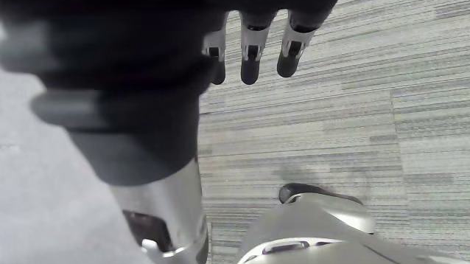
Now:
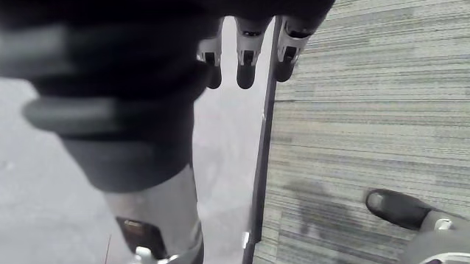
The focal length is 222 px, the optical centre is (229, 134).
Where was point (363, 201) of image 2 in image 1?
[277, 198]
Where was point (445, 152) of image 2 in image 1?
[333, 142]
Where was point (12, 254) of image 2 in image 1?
out of view
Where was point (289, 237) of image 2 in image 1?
[221, 245]
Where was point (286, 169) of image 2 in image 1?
[211, 180]
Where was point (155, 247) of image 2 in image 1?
on the gripper
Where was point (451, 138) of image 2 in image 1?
[336, 129]
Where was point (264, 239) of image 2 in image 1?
hidden
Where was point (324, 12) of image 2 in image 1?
on the gripper
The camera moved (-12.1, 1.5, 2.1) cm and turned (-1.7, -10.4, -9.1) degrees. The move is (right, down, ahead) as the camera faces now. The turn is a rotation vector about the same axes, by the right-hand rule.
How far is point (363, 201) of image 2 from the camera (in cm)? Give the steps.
Same point in image 1: (277, 198)
Lens distortion: small
With the camera's turn undone = (277, 198) rotated by (1.7, 10.4, 9.1) degrees = (310, 205)
Parallax in x = 310 - 363 = -53 px
Pixels from centre = 310 - 229 = 81 px
Depth = (focal length * move right - pixels from centre * move ahead) / parallax = (222 * (-12.1) - 81 * 2.1) / (-53) = (-2686.2 - 170.1) / (-53) = -2856.3 / (-53) = 53.9 cm
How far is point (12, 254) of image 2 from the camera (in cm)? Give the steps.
Same point in image 1: out of view, so can't triangulate
Depth by eye ~ 20.3 cm
